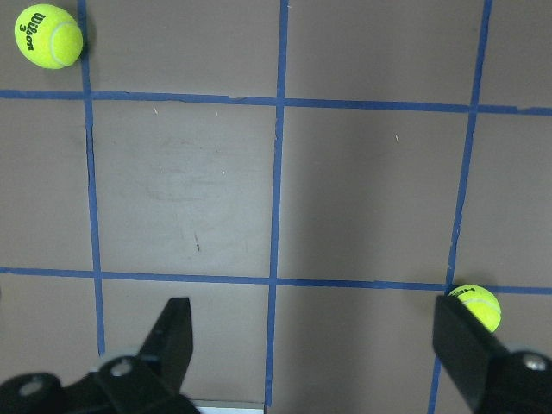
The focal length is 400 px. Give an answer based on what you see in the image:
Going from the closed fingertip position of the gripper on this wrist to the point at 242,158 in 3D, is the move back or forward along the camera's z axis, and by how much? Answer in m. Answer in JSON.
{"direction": "forward", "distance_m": 0.358}

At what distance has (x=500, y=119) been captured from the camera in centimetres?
50.4

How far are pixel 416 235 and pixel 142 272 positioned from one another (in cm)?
37.2

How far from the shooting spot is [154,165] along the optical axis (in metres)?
0.52

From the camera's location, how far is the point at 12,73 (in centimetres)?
49.6

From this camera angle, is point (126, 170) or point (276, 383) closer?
point (126, 170)

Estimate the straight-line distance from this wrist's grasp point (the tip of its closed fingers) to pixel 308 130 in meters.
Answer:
0.38

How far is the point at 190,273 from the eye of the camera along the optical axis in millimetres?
550

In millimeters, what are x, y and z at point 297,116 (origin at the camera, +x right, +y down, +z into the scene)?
(17, -111, 505)

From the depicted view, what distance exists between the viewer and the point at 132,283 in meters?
0.55

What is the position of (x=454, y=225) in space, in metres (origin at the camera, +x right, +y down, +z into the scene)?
(0.227, 0.026, 0.533)

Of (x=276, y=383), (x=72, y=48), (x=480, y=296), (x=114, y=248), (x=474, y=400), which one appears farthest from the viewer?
(x=276, y=383)

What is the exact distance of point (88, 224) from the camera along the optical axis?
536 mm

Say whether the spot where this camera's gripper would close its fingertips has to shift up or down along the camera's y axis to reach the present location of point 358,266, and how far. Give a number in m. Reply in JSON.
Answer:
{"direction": "down", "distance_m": 0.043}

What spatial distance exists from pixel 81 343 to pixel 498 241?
59.4cm

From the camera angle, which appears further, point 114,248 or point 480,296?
point 114,248

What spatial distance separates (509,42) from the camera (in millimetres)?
485

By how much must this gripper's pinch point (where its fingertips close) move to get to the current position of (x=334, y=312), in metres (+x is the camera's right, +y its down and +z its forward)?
(0.059, 0.110, 0.401)

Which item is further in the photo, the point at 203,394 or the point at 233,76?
the point at 203,394

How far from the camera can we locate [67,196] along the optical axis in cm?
52.8

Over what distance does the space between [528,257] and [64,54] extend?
24.78 inches

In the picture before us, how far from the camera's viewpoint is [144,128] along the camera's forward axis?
0.51 m

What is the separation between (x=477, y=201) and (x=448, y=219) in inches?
1.72

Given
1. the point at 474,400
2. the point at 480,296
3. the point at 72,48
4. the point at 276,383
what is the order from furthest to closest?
the point at 276,383 → the point at 480,296 → the point at 72,48 → the point at 474,400

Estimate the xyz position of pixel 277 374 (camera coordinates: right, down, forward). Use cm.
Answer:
(-0.8, 24.4, 58.1)

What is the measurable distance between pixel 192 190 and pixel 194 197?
1.0 centimetres

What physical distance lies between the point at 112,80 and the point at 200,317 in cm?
33.2
